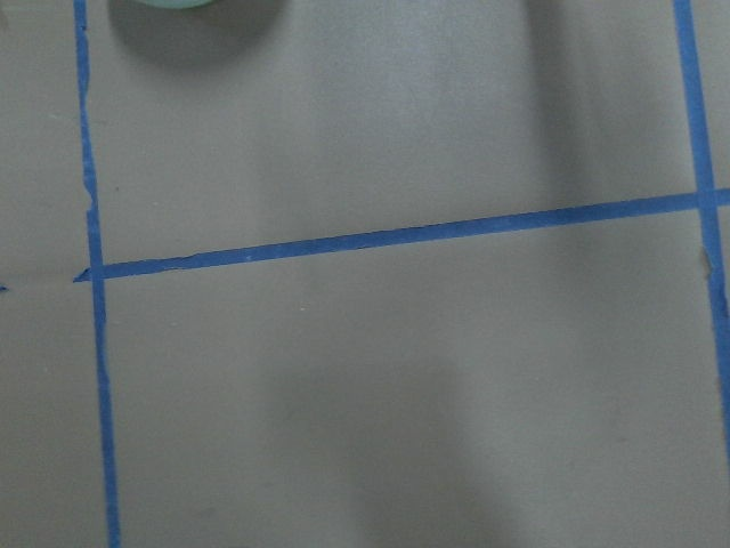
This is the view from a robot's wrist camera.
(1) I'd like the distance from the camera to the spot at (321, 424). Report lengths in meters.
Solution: about 0.343 meters
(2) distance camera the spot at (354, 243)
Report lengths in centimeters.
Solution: about 34.1 centimeters
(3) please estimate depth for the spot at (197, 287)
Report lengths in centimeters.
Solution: about 35.8 centimeters
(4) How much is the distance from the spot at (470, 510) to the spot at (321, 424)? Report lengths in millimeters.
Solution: about 107 millimeters
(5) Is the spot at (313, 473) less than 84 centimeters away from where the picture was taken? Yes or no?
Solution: yes
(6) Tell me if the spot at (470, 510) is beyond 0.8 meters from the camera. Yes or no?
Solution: no
